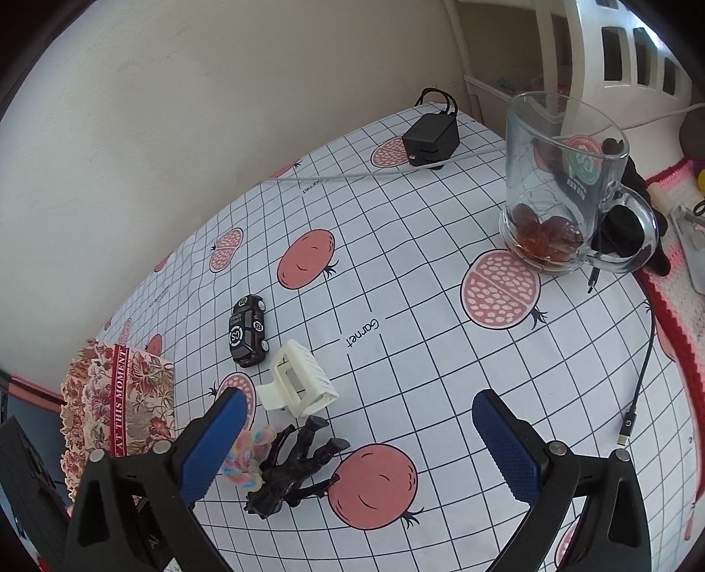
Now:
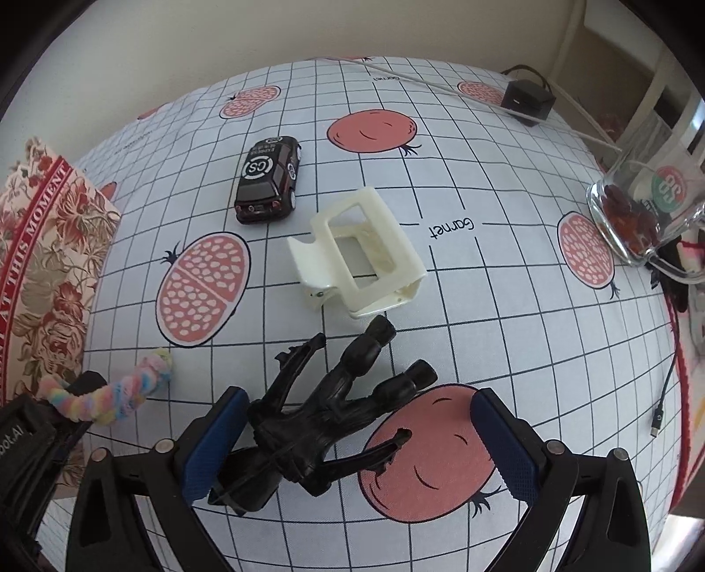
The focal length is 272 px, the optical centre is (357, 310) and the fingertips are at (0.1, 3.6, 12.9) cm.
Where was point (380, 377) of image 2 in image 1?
[316, 447]
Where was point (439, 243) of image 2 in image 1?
[354, 349]
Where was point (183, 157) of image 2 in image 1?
[198, 314]
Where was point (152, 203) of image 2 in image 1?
[190, 354]
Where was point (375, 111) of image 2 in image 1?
[305, 237]
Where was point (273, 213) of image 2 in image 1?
[256, 359]
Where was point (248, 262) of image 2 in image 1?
[253, 389]
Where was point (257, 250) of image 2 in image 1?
[256, 381]
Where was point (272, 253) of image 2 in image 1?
[264, 382]
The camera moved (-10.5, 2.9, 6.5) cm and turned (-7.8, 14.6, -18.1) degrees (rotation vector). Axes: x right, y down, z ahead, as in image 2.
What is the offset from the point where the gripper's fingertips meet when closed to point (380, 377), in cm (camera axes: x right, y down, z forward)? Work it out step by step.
In image 1: (316, 447)
Lens distortion: large, but it has little effect on this depth
Without the rotation = (316, 447) rotated by (7.8, -14.6, 18.1) degrees = (208, 383)
Shift in x = 208 - 380 = -172 px
Pixels from centre = 208 - 357 = -149 px
Depth = (focal length * move right - pixels from centre * move ahead) / shift = (272 * (-10.5) - (-149) * 6.5) / (-172) = (-2856 - (-968.5)) / (-172) = -1887.5 / (-172) = 11.0 cm
Right of the camera = (x - centre x) * depth / focal length = (380 - 357) * 11.0 / 272 = 0.9 cm
Down from the camera = (y - centre y) * depth / focal length = (377 - 310) * 11.0 / 272 = 2.7 cm
From the fingertips = (right, down, depth) - fingertips = (0.9, 2.7, 11.0) - (0.1, 3.6, 12.9) = (0.8, -0.9, -1.9) cm
Between the fingers? maybe
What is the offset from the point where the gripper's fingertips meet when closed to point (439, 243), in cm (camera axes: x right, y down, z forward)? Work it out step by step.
In image 1: (354, 349)
Lens distortion: small
Without the rotation = (354, 349) rotated by (7.8, -14.6, 18.1) degrees = (278, 299)
Shift in x = 278 - 439 = -161 px
Pixels from centre = 278 - 357 = -79 px
Depth = (focal length * move right - pixels from centre * move ahead) / shift = (272 * (-10.5) - (-79) * 6.5) / (-161) = (-2856 - (-513.5)) / (-161) = -2342.5 / (-161) = 14.5 cm
Right of the camera ≈ 4.7 cm
Down from the camera ≈ -3.8 cm
From the fingertips = (right, down, depth) - fingertips = (4.7, -3.8, 14.5) - (0.1, 3.6, 12.9) = (4.6, -7.4, 1.6) cm
Between the fingers? no
